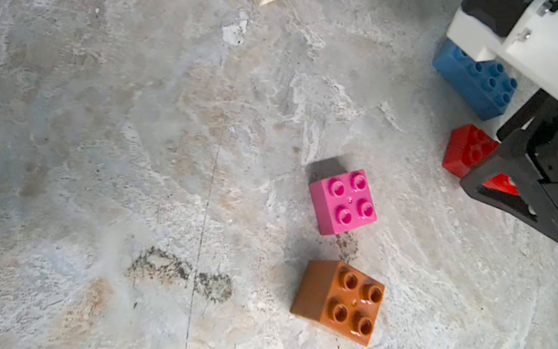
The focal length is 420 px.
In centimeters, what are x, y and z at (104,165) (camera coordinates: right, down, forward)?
(-9.3, -0.5, 22.9)

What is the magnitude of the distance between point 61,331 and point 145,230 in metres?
0.057

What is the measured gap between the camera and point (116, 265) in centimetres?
22.4

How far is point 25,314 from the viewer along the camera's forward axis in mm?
208

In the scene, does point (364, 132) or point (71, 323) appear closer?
point (71, 323)

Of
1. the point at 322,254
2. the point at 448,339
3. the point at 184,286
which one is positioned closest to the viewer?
the point at 184,286

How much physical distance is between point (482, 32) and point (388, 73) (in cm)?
8.1

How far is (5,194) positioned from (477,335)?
0.991 ft

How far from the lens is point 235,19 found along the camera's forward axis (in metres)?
0.268

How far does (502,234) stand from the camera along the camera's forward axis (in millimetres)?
323

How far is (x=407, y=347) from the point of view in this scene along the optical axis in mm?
276

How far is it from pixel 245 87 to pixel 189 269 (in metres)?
0.107

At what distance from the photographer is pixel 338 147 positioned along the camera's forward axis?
0.919ft

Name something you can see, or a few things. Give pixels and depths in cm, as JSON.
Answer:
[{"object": "blue oblong brick", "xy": [476, 80], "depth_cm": 30.9}]

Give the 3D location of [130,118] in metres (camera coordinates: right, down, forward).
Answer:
(-0.082, -0.030, 0.237)

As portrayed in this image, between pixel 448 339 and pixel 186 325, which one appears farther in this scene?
pixel 448 339

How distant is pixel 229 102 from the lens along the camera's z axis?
25.8 centimetres

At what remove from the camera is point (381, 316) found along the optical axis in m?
0.272
